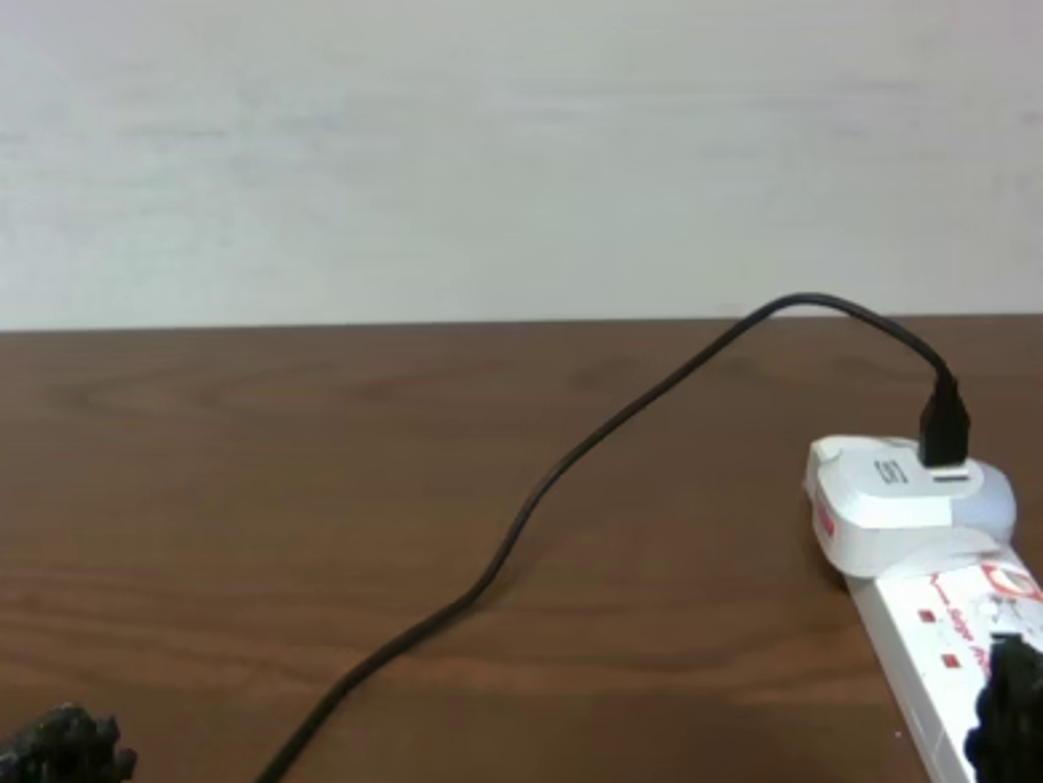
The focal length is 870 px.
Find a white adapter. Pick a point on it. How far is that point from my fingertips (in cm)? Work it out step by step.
Where the fingertips would meet: pixel (507, 757), depth ≈ 9.5 cm
White adapter: pixel (912, 524), depth ≈ 31.3 cm
Forward = object depth − fingertip depth = 31.3 − 9.5 = 21.8 cm
Right of the fingertips ≈ 14.6 cm
Down from the fingertips ≈ -0.4 cm
Total distance = √(forward² + right² + down²) = √(21.8² + 14.6² + (-0.4)²) = 26.2 cm
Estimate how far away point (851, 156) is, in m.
0.541
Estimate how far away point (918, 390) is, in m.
0.501
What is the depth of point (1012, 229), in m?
0.558
